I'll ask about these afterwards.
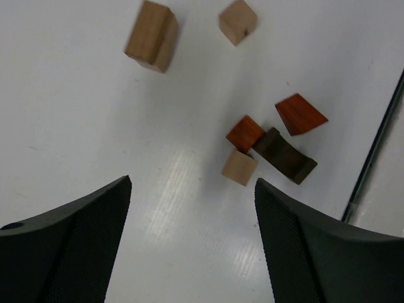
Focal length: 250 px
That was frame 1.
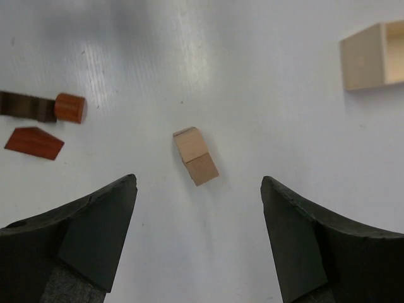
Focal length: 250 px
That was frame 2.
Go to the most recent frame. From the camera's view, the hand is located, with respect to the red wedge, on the right.
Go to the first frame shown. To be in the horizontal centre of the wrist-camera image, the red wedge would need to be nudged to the left.
